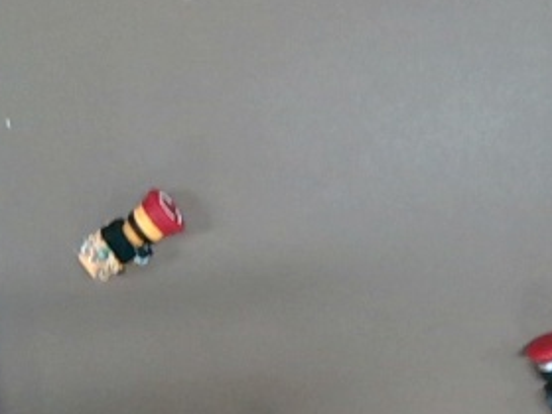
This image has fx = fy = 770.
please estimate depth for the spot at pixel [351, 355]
0.600 m
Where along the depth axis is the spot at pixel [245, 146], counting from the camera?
0.603 m
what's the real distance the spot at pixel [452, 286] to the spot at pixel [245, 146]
0.195 m
